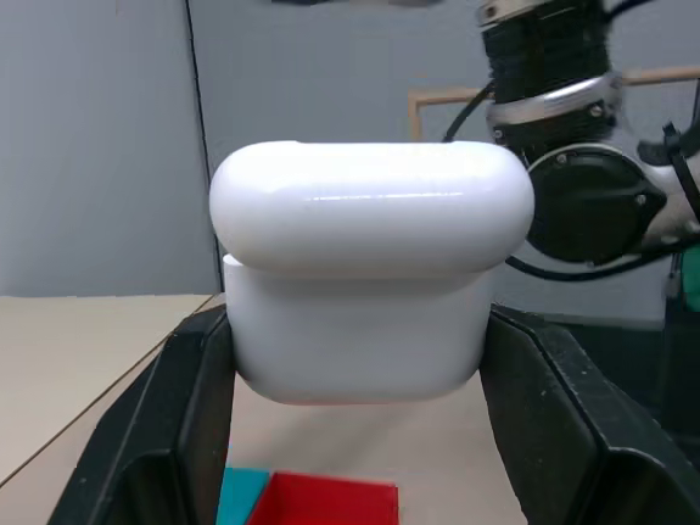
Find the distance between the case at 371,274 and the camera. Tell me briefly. Approximately 7.5cm.
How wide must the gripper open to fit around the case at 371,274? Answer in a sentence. It's about 4.5cm across.
